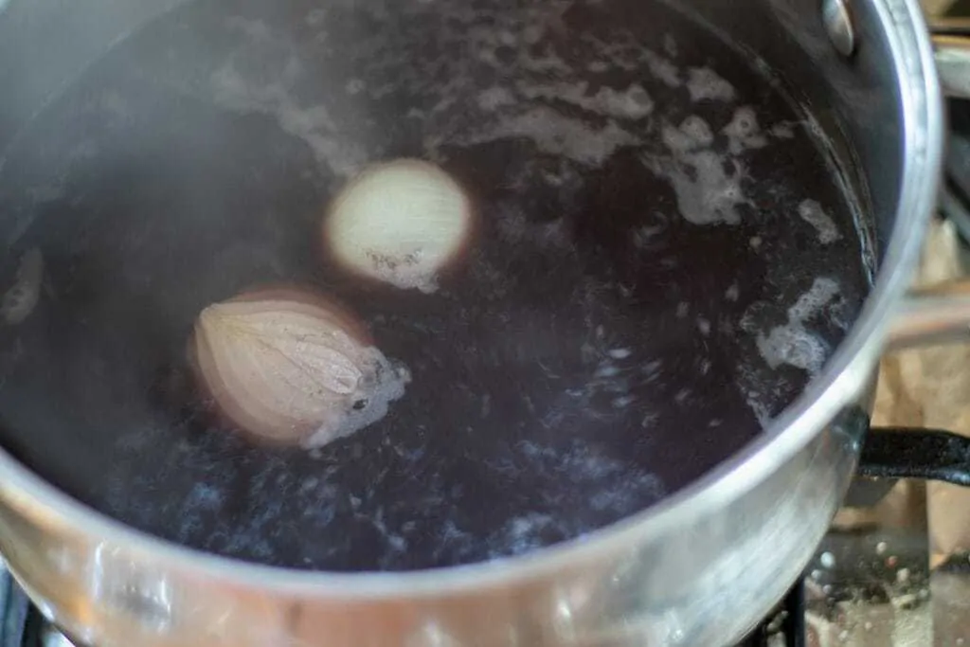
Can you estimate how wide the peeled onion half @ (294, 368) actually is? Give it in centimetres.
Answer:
5.0cm
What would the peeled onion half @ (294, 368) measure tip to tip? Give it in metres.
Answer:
0.070m
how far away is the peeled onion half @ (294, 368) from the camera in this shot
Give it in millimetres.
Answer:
558mm
